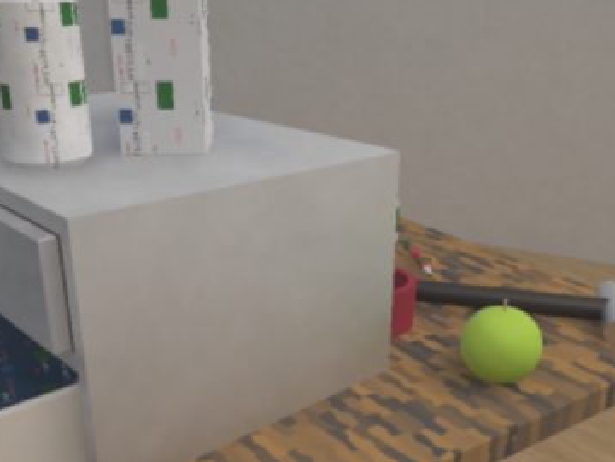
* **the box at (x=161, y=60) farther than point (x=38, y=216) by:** 0.110 m
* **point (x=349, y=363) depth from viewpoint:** 0.646 m
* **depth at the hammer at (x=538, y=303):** 0.790 m
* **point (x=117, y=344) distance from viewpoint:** 0.483 m
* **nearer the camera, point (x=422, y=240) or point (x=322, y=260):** Point (x=322, y=260)
